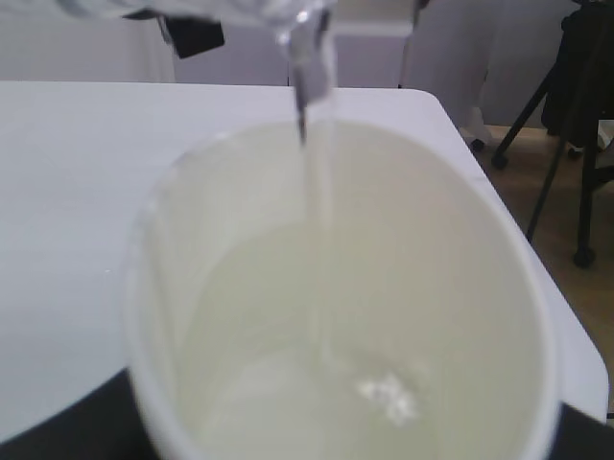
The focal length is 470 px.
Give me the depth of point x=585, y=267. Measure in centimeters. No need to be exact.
About 158 cm.
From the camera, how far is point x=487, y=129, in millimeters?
The camera is 2242 mm from point x=487, y=129.
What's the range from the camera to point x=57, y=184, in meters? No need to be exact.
Roughly 0.38 m.
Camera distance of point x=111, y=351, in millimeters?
254 mm or so.
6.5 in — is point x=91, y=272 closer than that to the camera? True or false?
false
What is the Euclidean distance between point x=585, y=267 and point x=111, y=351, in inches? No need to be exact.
Best guess: 66 in.
